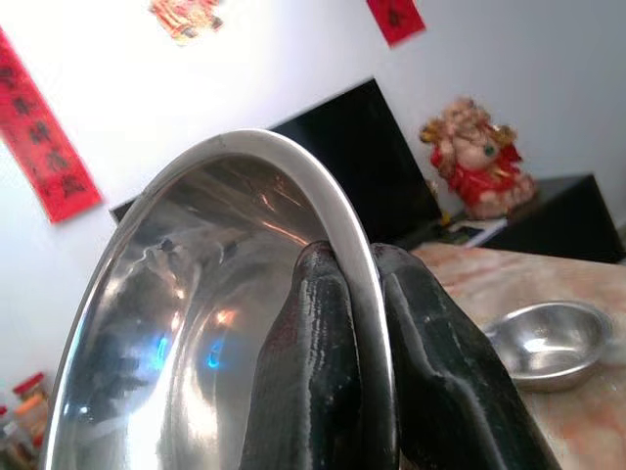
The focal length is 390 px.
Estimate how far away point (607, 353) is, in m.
0.355
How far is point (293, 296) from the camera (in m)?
0.070
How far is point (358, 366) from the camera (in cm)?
6.6
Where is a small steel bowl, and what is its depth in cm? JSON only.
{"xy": [543, 343], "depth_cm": 39.8}
